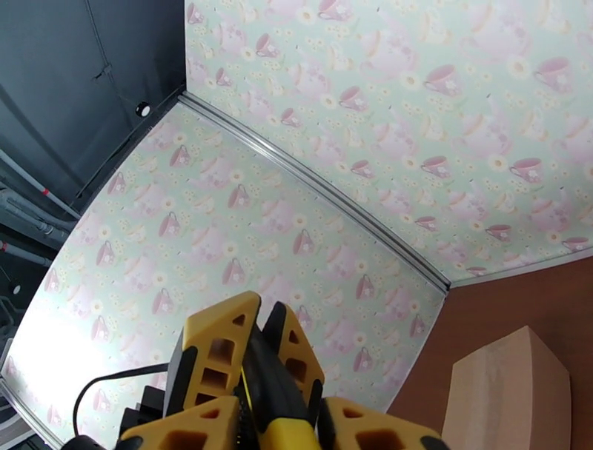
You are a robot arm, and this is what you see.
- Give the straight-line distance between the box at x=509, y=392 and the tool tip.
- 0.291 m
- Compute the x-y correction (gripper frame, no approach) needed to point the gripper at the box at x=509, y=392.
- right: 0.233 m; down: 0.156 m
